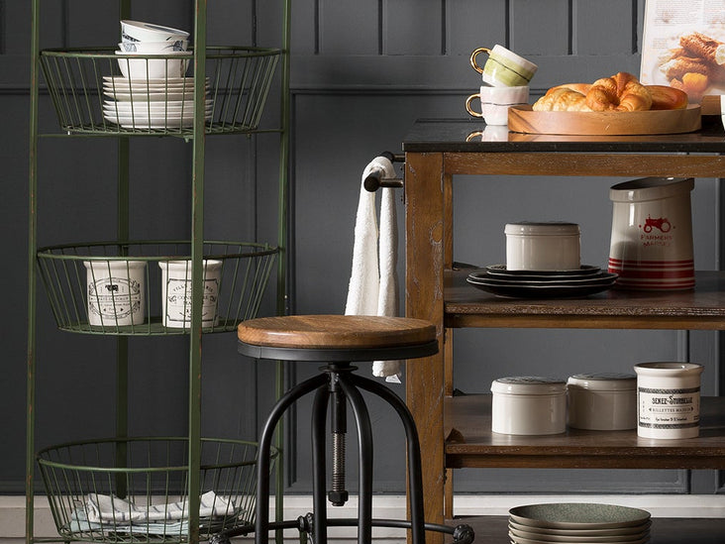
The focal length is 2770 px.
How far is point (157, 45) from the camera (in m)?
5.82
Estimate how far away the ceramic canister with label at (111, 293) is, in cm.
589.1
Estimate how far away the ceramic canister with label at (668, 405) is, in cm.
503.2
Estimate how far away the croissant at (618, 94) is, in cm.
521.8
